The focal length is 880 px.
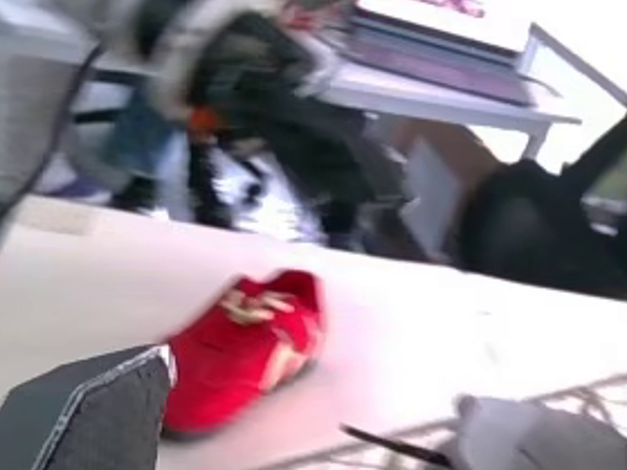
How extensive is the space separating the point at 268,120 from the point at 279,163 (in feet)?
0.071

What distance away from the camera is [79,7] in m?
0.413

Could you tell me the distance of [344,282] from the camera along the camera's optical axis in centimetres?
73.1

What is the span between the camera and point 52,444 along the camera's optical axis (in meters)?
0.073

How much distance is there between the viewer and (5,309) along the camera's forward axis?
605 millimetres

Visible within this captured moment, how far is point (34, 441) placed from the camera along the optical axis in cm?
7.3

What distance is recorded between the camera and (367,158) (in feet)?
1.302

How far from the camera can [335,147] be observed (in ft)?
1.303

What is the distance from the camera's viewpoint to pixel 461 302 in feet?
2.435

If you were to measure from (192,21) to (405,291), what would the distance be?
15.32 inches

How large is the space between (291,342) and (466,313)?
21.5cm

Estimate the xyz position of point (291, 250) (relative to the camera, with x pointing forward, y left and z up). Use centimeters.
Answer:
(75.9, 1.9, -1.3)

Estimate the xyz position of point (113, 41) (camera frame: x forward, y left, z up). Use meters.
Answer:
(0.419, 0.090, 0.087)

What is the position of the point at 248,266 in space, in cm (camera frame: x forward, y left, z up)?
(71.9, 5.2, -2.5)

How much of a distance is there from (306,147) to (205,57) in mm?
58

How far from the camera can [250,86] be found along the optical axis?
40.4 centimetres
